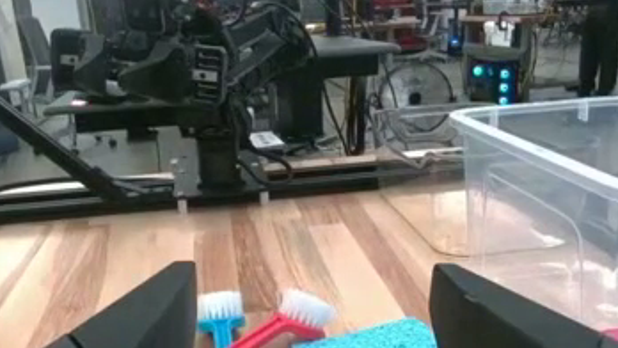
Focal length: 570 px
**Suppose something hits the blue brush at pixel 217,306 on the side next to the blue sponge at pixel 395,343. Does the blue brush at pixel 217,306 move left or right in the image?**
left

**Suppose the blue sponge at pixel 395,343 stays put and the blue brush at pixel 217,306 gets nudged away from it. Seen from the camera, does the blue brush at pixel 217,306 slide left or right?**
left

